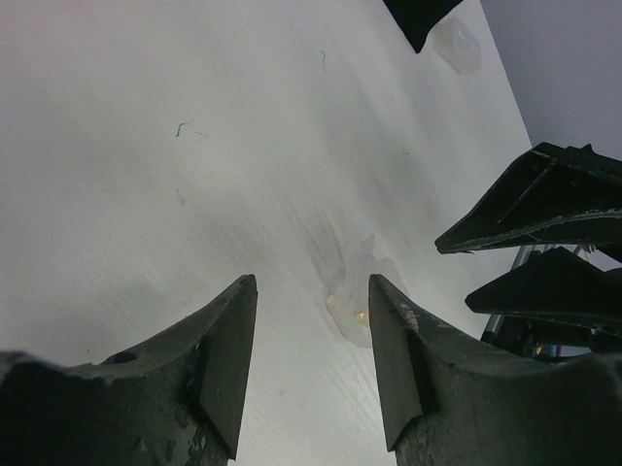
[request] What's the camera's distance to the point at 528,113 (meters)? Return JSON.
[reply] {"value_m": 0.613}
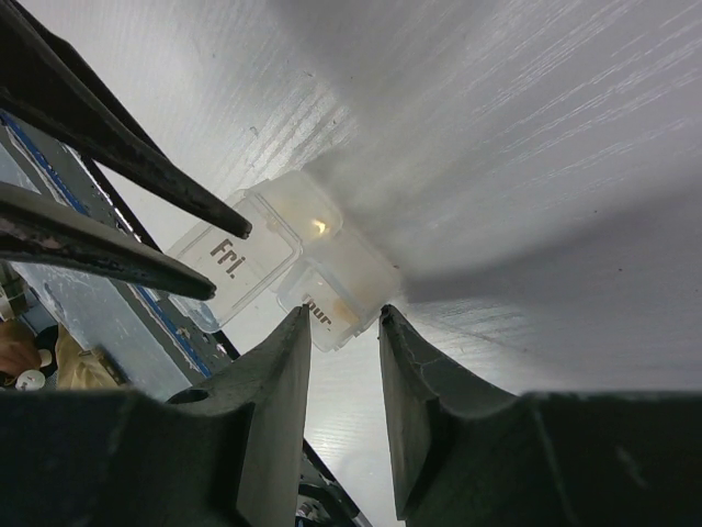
[request] What's the camera's distance to the point at 205,500 (meters)? Return JSON.
[reply] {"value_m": 0.047}
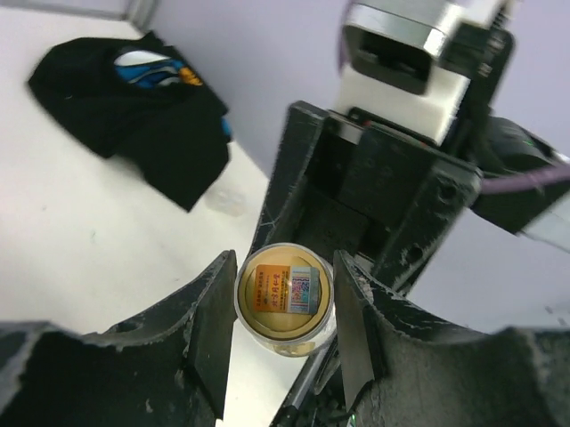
[request] What's the camera's distance to the point at 5,255 (meters)? Return JSON.
[reply] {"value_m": 0.337}
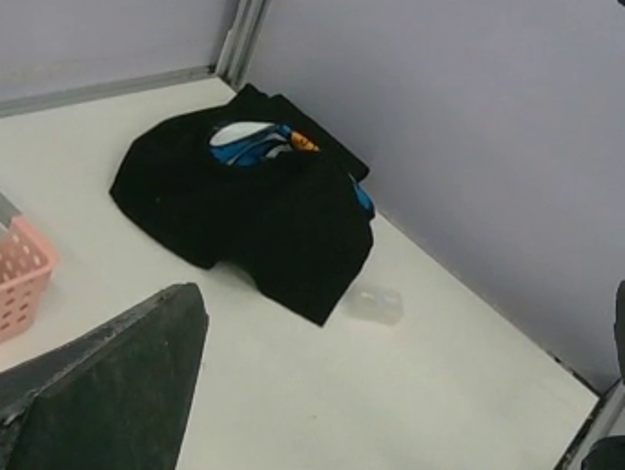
[request] What's the camera's distance to the point at 505,81 (meters)? Return JSON.
[reply] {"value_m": 0.851}
